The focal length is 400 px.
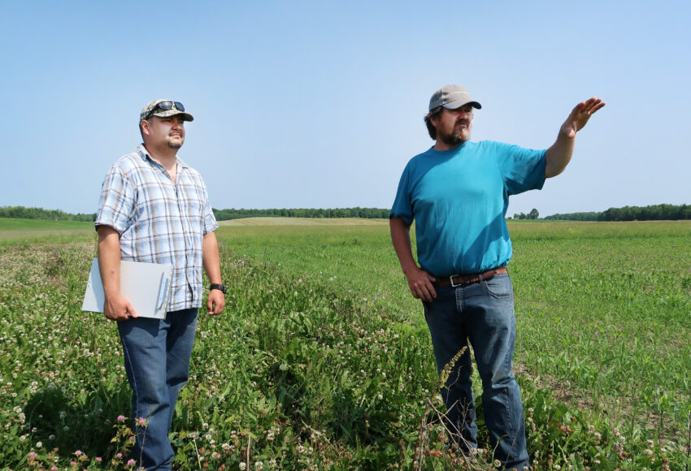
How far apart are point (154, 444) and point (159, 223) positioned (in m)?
1.30

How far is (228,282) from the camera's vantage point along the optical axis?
8.34m

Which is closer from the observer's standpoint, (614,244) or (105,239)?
(105,239)

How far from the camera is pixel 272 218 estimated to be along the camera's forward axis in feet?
250

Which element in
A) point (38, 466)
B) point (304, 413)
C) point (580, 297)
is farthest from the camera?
point (580, 297)

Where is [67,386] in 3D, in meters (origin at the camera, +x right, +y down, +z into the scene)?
(-2.36, 1.28, 3.42)

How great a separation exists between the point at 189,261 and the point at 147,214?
38 cm

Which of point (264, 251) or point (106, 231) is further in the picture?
point (264, 251)

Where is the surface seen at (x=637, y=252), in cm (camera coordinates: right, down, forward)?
(1284, 77, 1773)

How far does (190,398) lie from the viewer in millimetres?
3176

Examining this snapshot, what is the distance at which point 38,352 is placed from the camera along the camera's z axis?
4.07 metres

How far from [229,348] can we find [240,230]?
4237 centimetres

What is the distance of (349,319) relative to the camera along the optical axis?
5.38 metres

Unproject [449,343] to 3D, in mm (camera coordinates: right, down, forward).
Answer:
(692, 714, 2674)

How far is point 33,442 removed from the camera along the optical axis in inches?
110

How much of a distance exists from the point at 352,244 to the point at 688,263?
53.1ft

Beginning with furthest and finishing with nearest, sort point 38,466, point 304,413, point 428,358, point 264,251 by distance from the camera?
point 264,251, point 428,358, point 304,413, point 38,466

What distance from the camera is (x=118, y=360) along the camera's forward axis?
3.99 metres

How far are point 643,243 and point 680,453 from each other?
25.6m

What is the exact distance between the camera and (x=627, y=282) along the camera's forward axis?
9961 millimetres

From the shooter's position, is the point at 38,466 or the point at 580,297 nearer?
the point at 38,466

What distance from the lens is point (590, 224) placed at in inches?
1747

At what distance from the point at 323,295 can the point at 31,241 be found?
26.9m
